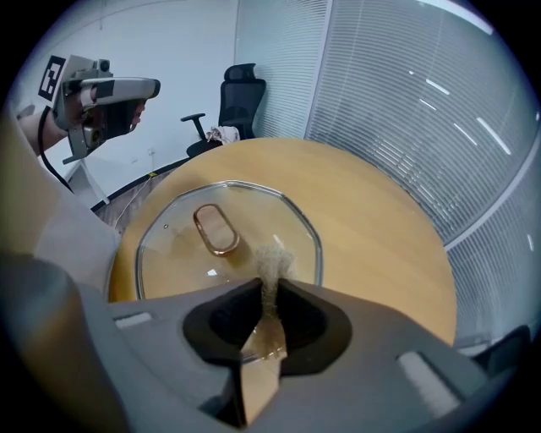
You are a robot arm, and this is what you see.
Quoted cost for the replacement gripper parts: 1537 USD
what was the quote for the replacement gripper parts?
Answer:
The quote was 1537 USD.
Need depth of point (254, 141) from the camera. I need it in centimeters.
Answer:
47.0 centimeters
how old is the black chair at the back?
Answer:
can't tell from the photo
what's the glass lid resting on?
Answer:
It's on a light wooden table with a rounded edge.
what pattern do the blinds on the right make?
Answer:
thin horizontal stripes
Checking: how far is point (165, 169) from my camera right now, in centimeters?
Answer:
144.5 centimeters
